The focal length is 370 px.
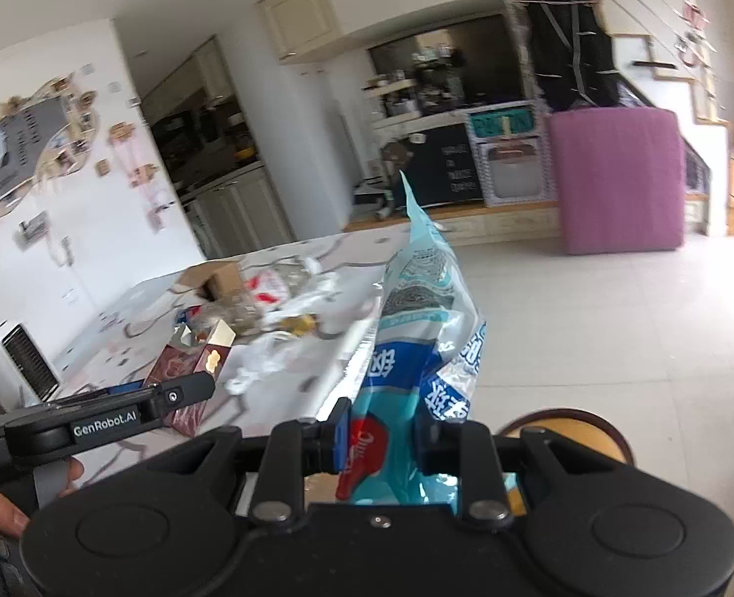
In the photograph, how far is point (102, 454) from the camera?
1.309ft

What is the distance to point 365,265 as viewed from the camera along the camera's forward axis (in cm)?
61.9

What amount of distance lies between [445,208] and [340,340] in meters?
1.978

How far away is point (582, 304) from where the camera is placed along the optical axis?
143.9cm

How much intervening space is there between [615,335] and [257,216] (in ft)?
8.413

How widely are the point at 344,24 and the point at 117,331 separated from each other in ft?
6.321

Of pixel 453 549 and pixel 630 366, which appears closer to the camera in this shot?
pixel 453 549

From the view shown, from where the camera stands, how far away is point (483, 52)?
187.2cm

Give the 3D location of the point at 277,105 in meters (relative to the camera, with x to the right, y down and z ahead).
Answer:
(-0.602, -1.282, 2.164)

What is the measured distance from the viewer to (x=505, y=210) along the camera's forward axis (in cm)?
201.1

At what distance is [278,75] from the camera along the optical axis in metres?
2.031

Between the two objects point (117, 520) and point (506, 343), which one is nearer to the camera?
point (117, 520)

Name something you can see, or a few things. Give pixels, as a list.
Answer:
- white heater (19, 361)
- round wooden stool (573, 430)

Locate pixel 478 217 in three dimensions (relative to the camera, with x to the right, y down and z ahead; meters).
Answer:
(0.661, -0.493, 2.111)

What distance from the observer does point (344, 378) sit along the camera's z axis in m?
0.398

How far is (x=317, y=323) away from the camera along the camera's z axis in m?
0.506

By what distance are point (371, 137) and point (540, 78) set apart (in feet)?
4.418
